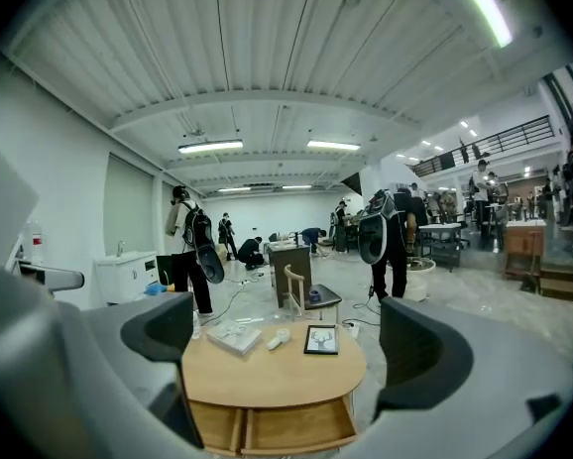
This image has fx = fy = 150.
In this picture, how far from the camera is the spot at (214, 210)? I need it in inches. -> 177.6 inches
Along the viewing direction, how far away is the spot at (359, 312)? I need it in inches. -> 58.4 inches
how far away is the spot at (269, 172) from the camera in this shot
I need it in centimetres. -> 450.0 centimetres
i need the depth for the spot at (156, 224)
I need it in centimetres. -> 288.7 centimetres
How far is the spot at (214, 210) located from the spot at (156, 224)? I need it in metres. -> 1.869 metres
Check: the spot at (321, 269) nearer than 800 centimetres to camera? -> yes
